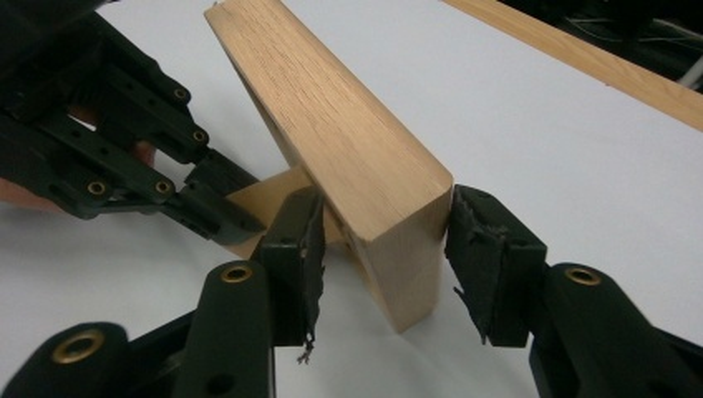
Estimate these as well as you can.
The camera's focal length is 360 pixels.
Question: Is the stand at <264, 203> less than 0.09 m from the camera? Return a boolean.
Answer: False

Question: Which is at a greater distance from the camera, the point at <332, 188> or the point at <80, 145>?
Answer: point at <80, 145>

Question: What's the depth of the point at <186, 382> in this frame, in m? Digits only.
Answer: 0.047

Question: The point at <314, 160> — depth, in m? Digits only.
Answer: 0.091

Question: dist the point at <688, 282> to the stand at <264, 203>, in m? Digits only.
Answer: 0.240

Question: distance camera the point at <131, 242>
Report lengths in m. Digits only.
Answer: 0.211

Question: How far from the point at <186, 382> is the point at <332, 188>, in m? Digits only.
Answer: 0.051

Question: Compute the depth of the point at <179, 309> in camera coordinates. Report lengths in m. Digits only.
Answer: 0.188

